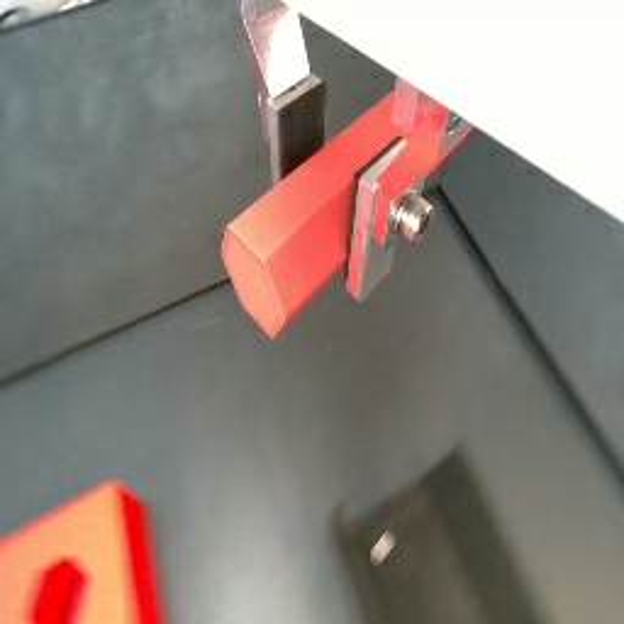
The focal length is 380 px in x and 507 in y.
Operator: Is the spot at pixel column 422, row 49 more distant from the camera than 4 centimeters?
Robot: yes
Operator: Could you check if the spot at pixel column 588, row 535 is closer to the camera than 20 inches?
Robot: yes
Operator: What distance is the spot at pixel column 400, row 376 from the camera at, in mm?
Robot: 344 millimeters
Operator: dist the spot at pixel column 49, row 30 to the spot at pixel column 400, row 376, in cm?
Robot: 37.5 centimeters
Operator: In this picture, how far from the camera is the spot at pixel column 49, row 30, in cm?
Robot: 31.8 centimeters
